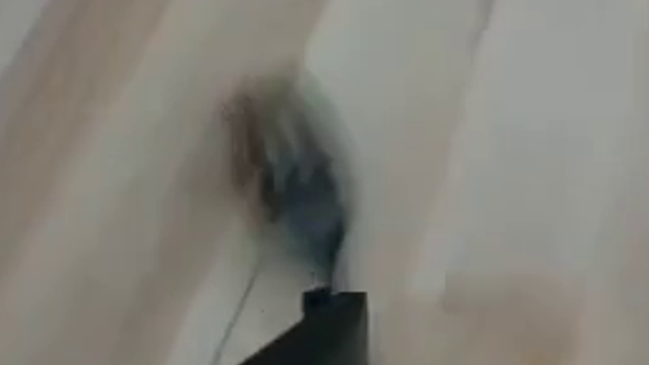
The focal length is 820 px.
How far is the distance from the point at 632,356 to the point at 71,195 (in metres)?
0.139

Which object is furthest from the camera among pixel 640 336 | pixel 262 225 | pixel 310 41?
pixel 310 41

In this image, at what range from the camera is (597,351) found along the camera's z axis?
17.7 cm

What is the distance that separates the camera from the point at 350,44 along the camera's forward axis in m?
0.224

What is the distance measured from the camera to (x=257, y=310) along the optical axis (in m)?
0.192

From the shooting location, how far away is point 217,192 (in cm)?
20.8

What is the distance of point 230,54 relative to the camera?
0.227 metres

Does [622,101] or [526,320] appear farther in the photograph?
[622,101]

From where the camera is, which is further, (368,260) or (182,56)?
(182,56)

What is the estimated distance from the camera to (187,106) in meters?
0.220

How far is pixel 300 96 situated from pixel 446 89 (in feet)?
0.125

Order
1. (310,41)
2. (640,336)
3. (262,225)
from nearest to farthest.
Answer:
(640,336) → (262,225) → (310,41)

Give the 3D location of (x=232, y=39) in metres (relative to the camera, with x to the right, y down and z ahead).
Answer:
(-0.024, -0.039, 0.229)

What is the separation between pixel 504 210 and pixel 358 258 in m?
0.037

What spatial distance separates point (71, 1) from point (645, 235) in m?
0.167

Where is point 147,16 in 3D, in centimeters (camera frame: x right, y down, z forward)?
(-4.7, -4.5, 23.6)

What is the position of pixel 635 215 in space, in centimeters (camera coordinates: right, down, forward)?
(7.6, 0.8, 19.1)

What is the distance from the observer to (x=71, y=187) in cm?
21.3

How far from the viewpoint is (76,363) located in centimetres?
19.2

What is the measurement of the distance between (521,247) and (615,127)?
1.67 inches

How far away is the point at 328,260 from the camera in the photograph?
19.6 centimetres

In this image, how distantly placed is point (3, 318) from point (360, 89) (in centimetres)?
10.0
